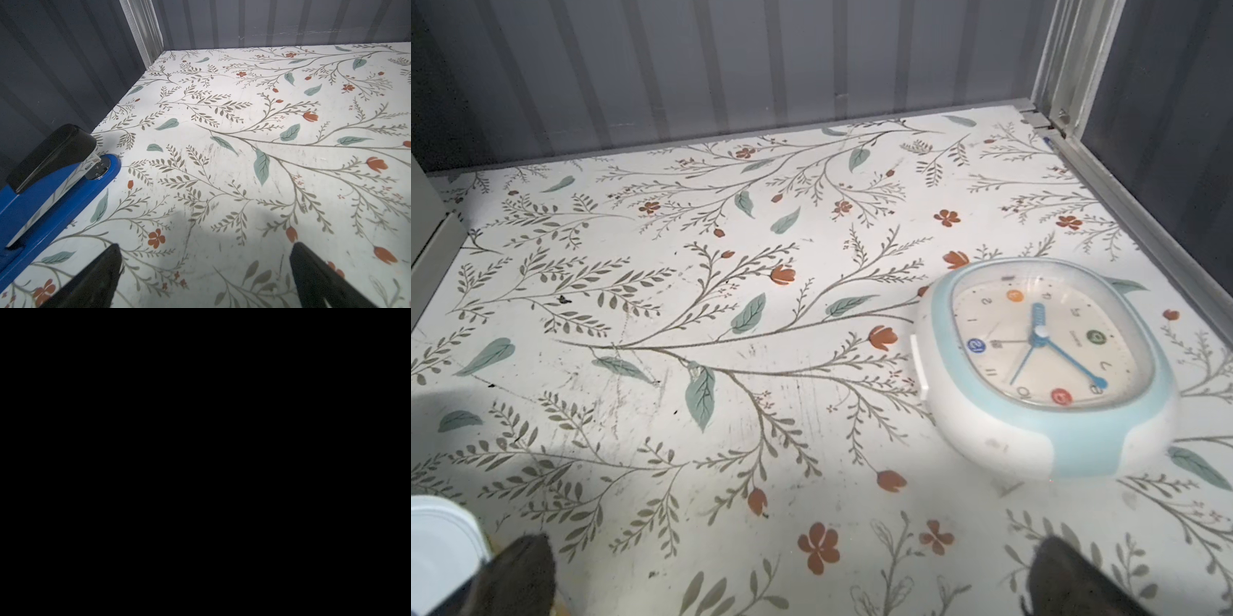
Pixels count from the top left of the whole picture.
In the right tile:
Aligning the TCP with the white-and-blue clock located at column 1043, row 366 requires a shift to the right.
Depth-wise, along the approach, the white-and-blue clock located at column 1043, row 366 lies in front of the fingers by 10.7 cm.
